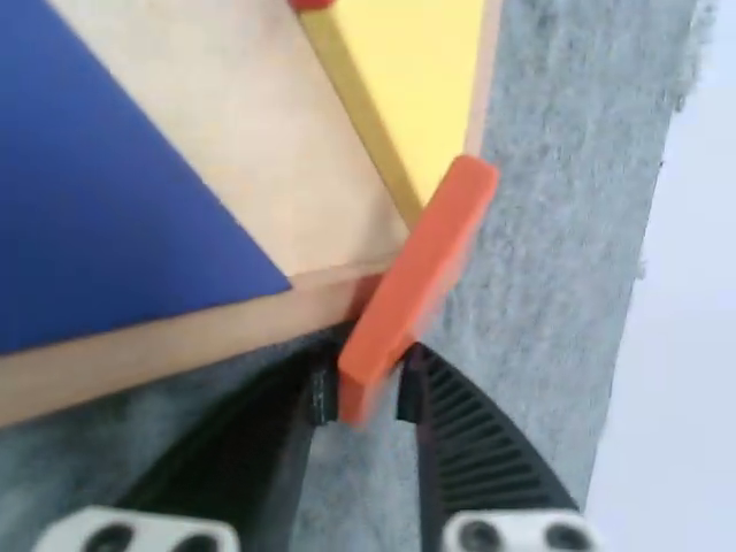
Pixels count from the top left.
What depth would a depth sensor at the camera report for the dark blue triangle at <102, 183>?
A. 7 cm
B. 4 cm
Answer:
A
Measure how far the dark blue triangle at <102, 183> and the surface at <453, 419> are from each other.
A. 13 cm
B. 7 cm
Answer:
B
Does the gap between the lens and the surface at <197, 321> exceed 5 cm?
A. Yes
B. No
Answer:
A
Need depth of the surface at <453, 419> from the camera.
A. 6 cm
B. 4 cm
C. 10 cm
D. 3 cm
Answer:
C
